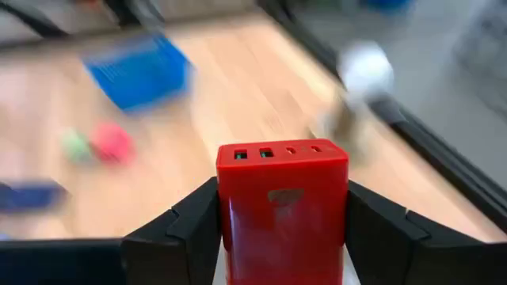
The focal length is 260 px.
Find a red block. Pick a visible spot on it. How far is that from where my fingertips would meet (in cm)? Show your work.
Where the fingertips would meet: at (280, 187), depth ≈ 10.9 cm
Red block: at (283, 207), depth ≈ 8.6 cm
Ahead = object depth − fingertip depth = 8.6 − 10.9 = -2.3 cm
Right of the fingertips ≈ -0.1 cm
Down from the fingertips ≈ 0.3 cm
Distance = √(ahead² + right² + down²) = √((-2.3)² + (-0.1)² + 0.3²) = 2.3 cm
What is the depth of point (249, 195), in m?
0.084
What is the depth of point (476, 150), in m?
1.486
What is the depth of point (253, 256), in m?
0.089
